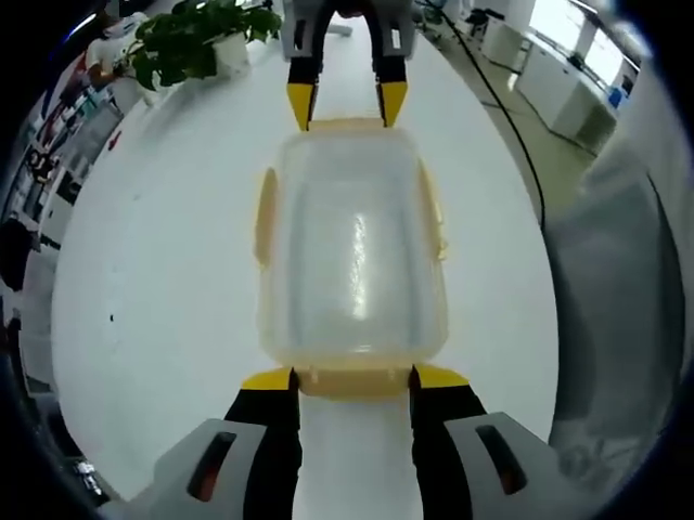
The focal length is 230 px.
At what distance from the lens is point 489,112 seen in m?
1.431

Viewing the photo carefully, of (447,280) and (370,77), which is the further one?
(370,77)

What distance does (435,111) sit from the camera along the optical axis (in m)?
0.278

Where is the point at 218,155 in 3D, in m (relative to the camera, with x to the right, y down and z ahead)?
(-0.191, -0.150, 0.263)

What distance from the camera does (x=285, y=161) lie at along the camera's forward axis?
242mm

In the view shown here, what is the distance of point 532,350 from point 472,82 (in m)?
2.615

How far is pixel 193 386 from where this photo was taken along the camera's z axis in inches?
6.64

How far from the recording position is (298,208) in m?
0.222

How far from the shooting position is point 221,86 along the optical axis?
35.0 centimetres

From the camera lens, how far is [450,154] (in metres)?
0.247

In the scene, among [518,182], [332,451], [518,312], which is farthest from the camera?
[518,182]

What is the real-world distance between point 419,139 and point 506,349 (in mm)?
262

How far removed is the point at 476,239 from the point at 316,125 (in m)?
0.189

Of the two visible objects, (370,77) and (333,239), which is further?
(370,77)

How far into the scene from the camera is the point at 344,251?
7.99 inches

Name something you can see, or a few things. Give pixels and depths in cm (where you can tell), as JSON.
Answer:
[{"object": "potted plant", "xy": [190, 38]}, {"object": "side latches", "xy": [264, 211]}, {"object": "clear plastic container", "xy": [352, 255]}, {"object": "black cable", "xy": [518, 135]}, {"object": "white counter", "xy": [163, 271], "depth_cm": 21.0}]

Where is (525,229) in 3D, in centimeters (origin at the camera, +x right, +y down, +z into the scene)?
(20.4, -3.7, 21.3)

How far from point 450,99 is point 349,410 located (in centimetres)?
45.1
